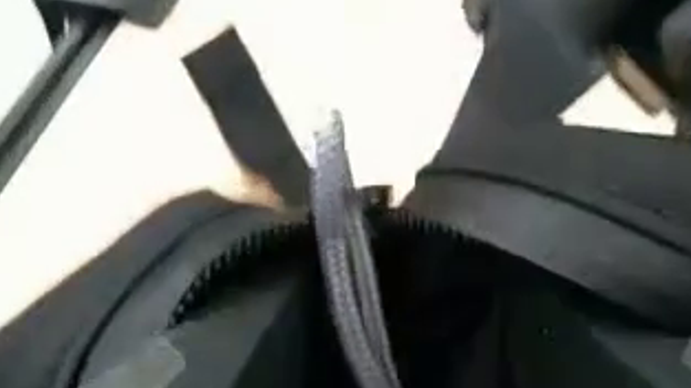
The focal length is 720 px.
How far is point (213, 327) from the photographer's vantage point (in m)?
0.08

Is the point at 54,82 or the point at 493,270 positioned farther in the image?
the point at 54,82

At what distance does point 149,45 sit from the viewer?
0.983 ft

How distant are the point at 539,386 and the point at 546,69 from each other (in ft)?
0.22

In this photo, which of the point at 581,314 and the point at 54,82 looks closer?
the point at 581,314

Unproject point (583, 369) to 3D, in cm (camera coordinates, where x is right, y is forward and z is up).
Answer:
(2.6, 7.9, -1.9)

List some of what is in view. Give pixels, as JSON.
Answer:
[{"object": "grey pull cord", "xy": [363, 292]}]

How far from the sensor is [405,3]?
327mm

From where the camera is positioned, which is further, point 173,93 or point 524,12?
point 173,93

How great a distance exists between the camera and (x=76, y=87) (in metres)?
0.28

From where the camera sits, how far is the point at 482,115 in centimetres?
14.0

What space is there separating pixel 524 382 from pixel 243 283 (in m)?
0.04

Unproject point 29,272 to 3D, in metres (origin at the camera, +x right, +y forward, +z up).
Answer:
(-0.104, 0.237, -0.026)

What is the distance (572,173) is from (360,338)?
34mm

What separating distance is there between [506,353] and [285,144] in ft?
0.57

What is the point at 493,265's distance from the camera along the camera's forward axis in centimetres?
9.7

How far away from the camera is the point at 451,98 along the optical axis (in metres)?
0.30

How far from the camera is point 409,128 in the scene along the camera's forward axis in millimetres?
284
